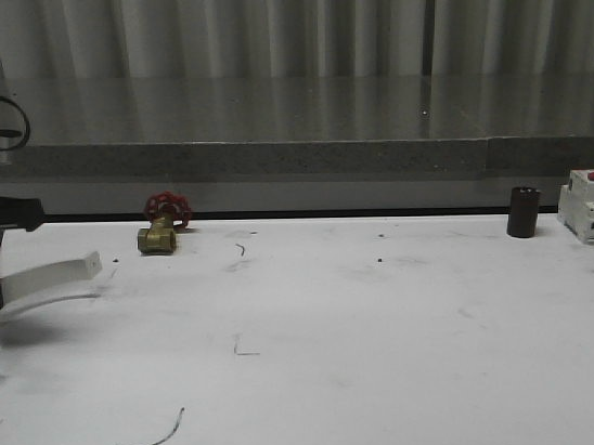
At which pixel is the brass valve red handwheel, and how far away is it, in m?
(166, 211), 0.598 m
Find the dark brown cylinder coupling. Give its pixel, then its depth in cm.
(525, 200), 57.4 cm
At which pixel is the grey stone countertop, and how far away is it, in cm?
(219, 126), 125.5 cm
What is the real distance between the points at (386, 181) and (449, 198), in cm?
8.1
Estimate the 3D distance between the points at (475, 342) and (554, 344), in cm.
6.0
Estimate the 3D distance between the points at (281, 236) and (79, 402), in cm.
30.1
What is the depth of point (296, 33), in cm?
122.3
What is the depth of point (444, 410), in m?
0.344
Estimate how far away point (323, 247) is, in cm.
58.3
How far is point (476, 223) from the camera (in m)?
0.633
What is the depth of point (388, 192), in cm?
65.9
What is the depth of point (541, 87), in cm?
123.0
